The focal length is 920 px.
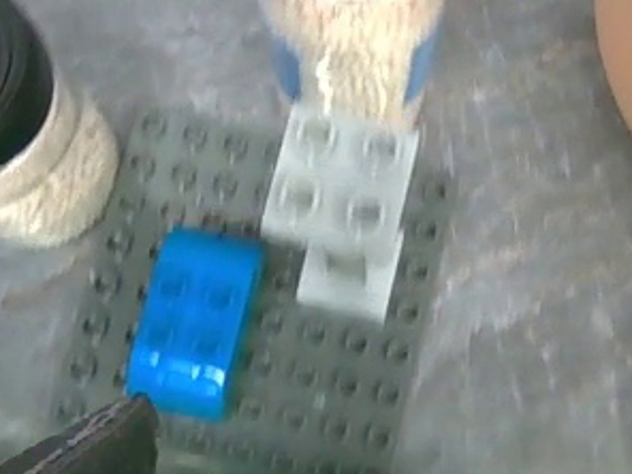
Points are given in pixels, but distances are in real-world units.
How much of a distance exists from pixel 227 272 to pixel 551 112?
15.4cm

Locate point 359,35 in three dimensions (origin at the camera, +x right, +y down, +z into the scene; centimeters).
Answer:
(1.3, -5.6, 26.2)

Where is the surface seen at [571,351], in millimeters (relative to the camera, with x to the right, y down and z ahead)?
(101, 45, 352)

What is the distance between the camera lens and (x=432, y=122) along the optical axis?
1.231 feet

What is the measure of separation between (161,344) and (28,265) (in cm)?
8.6

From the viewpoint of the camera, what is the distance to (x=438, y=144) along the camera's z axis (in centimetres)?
37.3

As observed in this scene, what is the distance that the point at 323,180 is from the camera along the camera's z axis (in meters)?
0.221

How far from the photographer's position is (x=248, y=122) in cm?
37.7

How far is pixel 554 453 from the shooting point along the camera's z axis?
343 mm

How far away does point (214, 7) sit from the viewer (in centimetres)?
39.0

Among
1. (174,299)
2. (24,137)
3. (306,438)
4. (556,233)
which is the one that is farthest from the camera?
(556,233)

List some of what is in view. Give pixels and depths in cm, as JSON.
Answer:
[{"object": "brick plate", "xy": [323, 398], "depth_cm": 34.3}]

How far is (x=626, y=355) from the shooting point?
0.351m

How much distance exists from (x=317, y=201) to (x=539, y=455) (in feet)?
0.587

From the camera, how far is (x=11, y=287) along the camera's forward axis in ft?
1.200

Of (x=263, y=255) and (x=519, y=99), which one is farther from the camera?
(x=519, y=99)

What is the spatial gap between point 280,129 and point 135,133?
0.181 feet

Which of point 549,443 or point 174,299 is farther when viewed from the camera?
point 549,443
